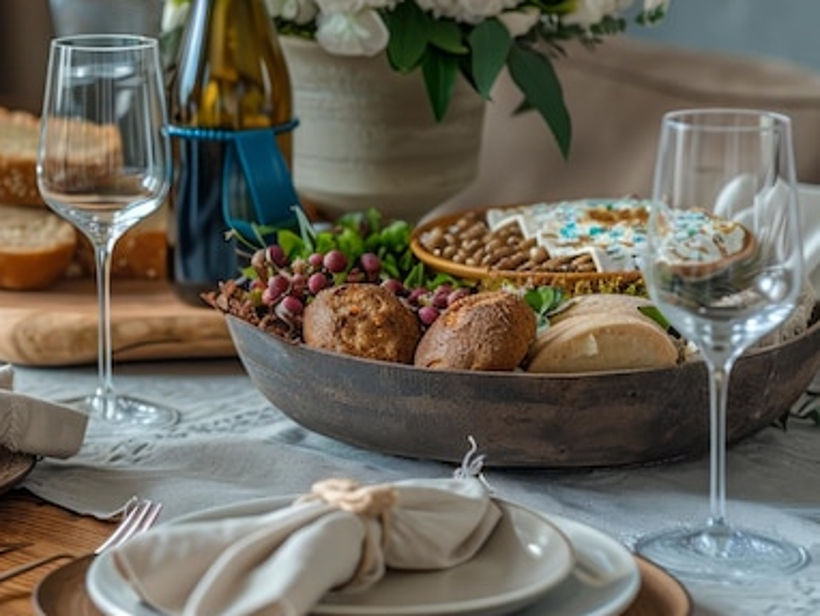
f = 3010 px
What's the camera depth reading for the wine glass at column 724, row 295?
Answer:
1.47 m
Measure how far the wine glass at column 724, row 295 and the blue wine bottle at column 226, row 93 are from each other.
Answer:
0.58 m
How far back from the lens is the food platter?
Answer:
1.60 m
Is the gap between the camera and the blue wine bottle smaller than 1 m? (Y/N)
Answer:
N
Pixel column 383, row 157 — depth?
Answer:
2.06 m
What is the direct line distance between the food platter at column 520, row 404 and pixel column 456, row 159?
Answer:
0.50 m
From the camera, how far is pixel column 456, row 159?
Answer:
2.08 m
